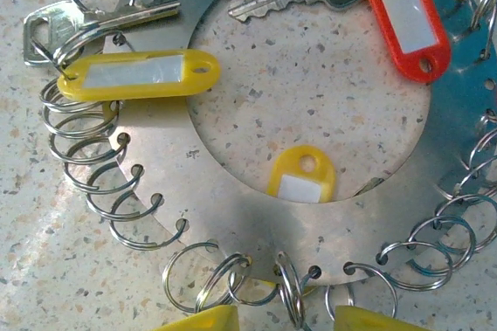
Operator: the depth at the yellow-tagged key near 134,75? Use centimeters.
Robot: 10.6 centimetres.
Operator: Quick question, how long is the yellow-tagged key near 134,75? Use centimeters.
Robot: 4.9 centimetres.
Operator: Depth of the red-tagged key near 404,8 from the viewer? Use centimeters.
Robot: 12.2 centimetres.
